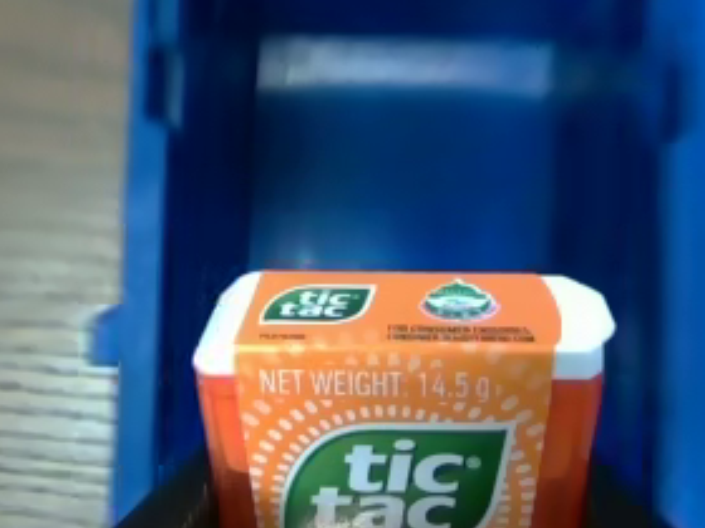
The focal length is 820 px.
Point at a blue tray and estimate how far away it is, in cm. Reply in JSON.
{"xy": [477, 76], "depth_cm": 21.3}
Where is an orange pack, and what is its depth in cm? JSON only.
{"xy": [404, 383], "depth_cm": 6.9}
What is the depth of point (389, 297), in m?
0.075
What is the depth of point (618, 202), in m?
0.160
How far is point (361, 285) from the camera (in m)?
0.077
